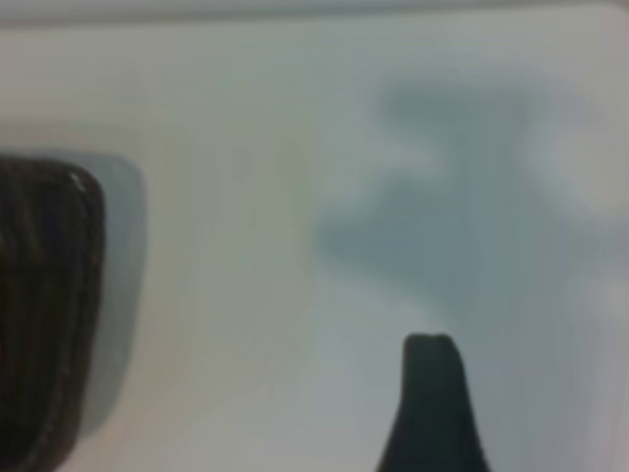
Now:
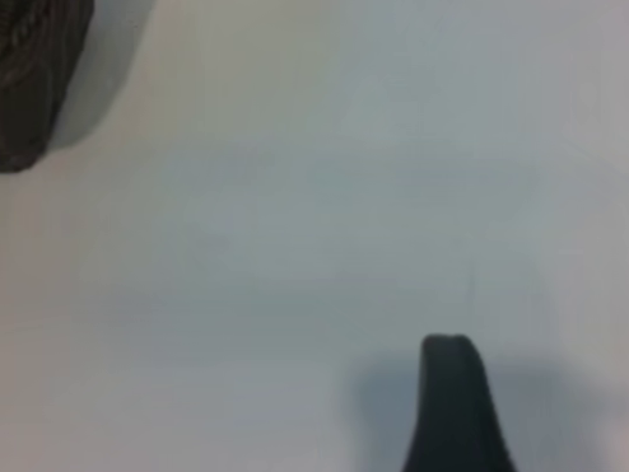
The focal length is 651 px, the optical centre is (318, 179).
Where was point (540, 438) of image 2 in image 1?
out of view
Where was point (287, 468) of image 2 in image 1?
out of view
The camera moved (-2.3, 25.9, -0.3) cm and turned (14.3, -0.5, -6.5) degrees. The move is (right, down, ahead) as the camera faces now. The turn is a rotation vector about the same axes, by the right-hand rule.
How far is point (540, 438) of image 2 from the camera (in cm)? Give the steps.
Match in image 1: out of view, so can't triangulate
Estimated depth ≈ 32.3 cm
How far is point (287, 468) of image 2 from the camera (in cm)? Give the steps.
Match in image 1: out of view, so can't triangulate
Estimated depth ≈ 31.2 cm
